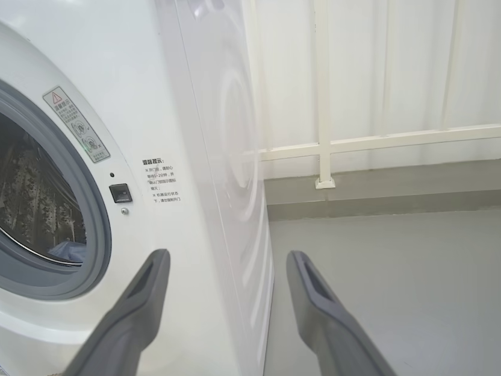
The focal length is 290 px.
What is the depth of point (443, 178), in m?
0.970
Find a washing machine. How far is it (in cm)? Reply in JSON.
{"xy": [47, 146], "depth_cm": 31.9}
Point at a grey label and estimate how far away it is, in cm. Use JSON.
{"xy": [58, 100], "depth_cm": 29.2}
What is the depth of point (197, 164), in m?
0.293
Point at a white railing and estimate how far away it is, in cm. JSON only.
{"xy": [338, 145], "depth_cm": 99.3}
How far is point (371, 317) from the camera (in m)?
0.651
